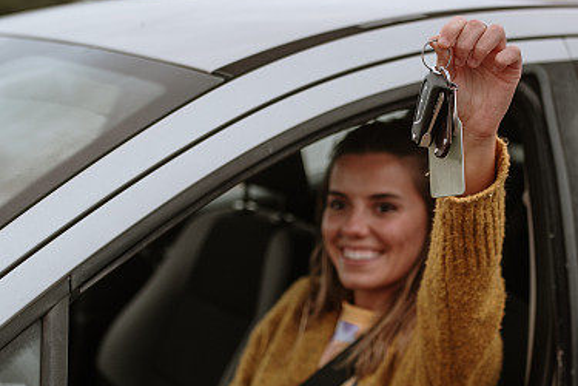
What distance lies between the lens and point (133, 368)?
230 centimetres

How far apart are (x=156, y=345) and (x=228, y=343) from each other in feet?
0.64

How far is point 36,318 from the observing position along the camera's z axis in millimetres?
997

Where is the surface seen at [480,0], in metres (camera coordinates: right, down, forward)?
(0.32, -0.32, 1.59)

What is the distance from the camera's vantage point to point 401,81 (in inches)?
49.6

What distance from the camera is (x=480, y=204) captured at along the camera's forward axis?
3.93ft

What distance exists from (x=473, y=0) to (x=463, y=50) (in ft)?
1.84

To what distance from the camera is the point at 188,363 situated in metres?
2.27

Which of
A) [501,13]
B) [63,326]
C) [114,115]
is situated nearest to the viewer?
[63,326]

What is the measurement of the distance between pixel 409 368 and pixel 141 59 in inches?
23.6

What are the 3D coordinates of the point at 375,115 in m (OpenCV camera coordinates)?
(0.11, -0.10, 1.24)

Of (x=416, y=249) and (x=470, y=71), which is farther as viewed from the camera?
(x=416, y=249)

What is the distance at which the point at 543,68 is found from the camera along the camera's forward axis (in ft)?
4.49

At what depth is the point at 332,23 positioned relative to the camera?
136 centimetres

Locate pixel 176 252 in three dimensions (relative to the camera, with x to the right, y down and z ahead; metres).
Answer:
(-0.28, 0.15, 2.47)

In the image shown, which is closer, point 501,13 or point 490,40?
point 490,40

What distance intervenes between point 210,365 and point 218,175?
47.9 inches

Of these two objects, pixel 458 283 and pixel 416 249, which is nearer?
pixel 458 283

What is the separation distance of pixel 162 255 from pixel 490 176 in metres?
1.50

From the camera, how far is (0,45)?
5.53 feet

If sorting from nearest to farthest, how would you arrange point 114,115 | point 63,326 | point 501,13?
point 63,326
point 114,115
point 501,13

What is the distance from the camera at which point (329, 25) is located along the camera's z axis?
136 cm

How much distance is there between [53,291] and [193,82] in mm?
335
